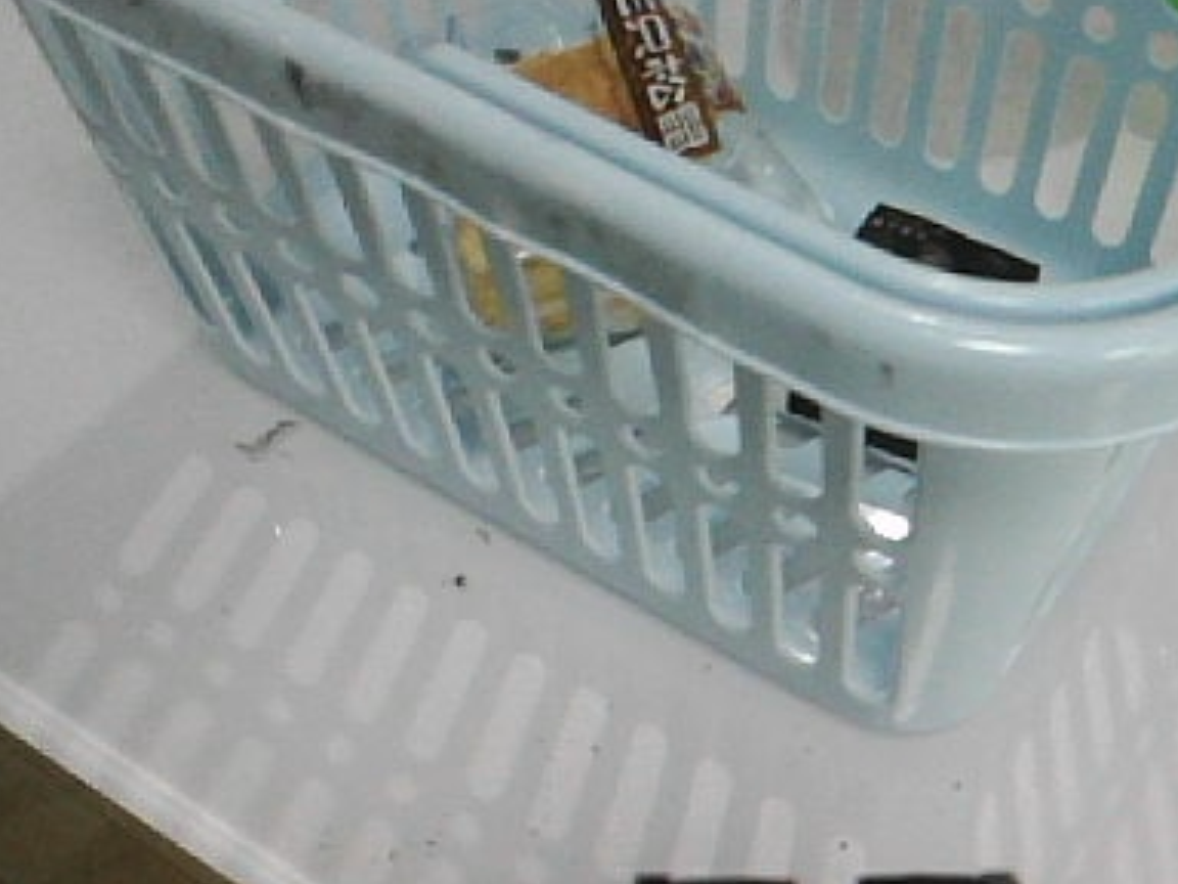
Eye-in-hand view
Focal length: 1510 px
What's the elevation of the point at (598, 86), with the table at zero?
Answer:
6.1cm
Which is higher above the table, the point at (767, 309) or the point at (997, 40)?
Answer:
the point at (767, 309)
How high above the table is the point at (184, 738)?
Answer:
0.0cm
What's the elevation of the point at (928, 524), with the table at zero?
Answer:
11.4cm
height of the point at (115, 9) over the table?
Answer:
17.8cm
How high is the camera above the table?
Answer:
34.6cm
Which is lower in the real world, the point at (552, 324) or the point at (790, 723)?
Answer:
the point at (790, 723)
